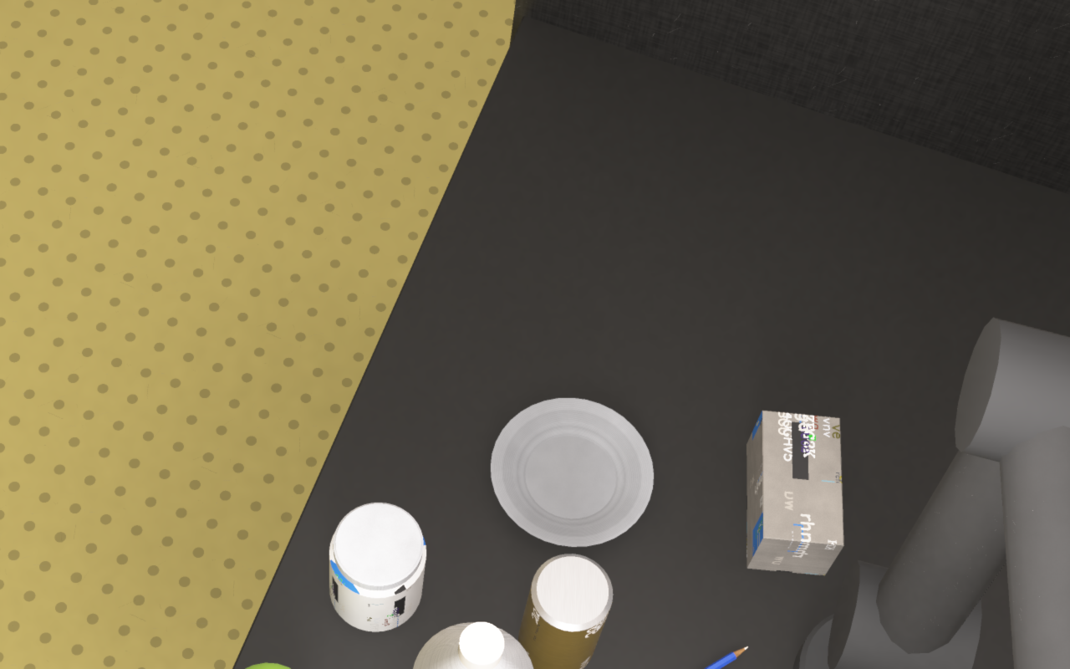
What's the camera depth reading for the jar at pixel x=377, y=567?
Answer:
142 centimeters.
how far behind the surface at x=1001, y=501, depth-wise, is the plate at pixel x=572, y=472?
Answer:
41 centimeters.
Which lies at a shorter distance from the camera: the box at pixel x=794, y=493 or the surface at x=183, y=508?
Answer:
The box at pixel x=794, y=493.
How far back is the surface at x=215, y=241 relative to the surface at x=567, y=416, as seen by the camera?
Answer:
79 centimeters.
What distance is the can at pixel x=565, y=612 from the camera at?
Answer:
139 centimeters.
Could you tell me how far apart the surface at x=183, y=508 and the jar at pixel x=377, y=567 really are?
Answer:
84 centimeters.
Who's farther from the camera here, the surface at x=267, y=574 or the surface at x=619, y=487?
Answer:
The surface at x=267, y=574.
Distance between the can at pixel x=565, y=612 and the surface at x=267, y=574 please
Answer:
85 centimeters.
